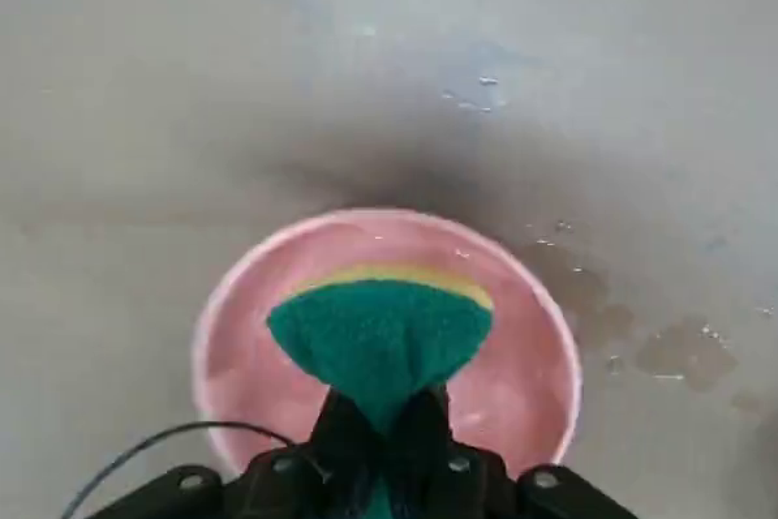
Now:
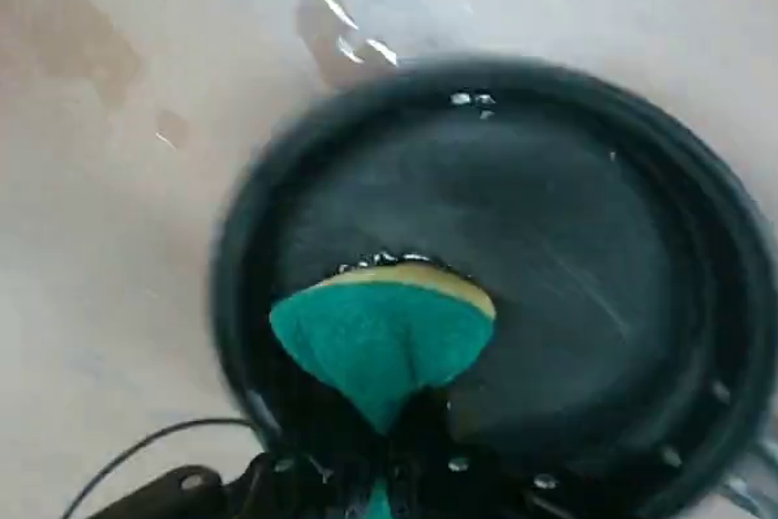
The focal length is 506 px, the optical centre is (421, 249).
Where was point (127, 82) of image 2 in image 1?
[718, 376]
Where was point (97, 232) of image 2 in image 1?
[655, 474]
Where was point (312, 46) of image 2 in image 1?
out of view
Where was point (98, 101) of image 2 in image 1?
[689, 389]
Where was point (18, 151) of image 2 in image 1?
[603, 425]
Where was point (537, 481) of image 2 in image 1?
on the gripper
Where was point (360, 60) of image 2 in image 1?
out of view
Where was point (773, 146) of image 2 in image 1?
out of view
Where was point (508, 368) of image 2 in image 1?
out of view
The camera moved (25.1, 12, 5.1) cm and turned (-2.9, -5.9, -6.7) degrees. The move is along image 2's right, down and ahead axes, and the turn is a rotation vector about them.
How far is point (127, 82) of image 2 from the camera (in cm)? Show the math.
In image 1: (718, 376)
Lens distortion: small
Corrected for the turn = (718, 376) rotated by (2.9, 5.9, 6.7) degrees = (771, 395)
Parallax in x = 771 − 127 = 644 px
Pixels from centre = 771 − 421 = 350 px
Depth = (focal length × move right − pixels from centre × move ahead) ÷ parallax = (506 × 25.1 − 350 × 5.1) ÷ 644 = (12700.6 − 1785) ÷ 644 = 10915.6 ÷ 644 = 16.9 cm
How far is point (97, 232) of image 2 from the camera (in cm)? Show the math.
In image 1: (655, 474)
Lens distortion: small
Corrected for the turn = (655, 474) rotated by (2.9, 5.9, 6.7) degrees = (687, 484)
Parallax in x = 687 − 97 = 590 px
Pixels from centre = 687 − 421 = 266 px
Depth = (focal length × move right − pixels from centre × move ahead) ÷ parallax = (506 × 25.1 − 266 × 5.1) ÷ 590 = (12700.6 − 1356.6) ÷ 590 = 11344 ÷ 590 = 19.2 cm
